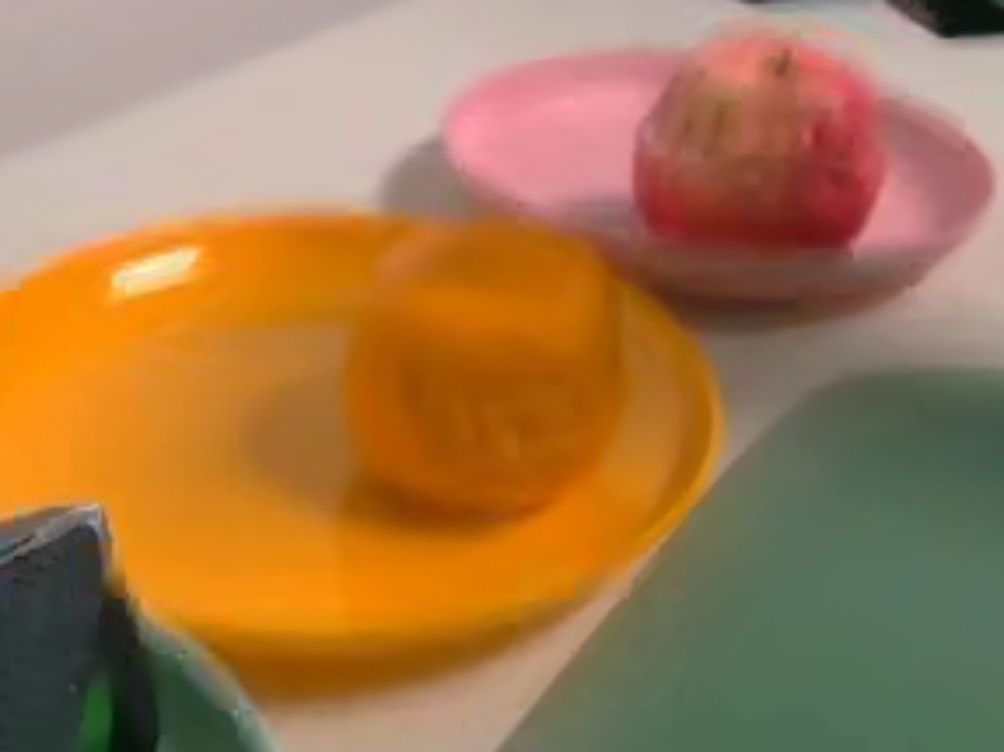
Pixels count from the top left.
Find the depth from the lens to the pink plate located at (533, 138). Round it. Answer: Around 52 centimetres
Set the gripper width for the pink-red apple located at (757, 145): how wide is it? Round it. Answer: Around 8 centimetres
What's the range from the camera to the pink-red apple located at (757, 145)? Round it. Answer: Around 40 centimetres
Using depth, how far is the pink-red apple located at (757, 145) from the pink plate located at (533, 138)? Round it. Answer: Around 13 centimetres
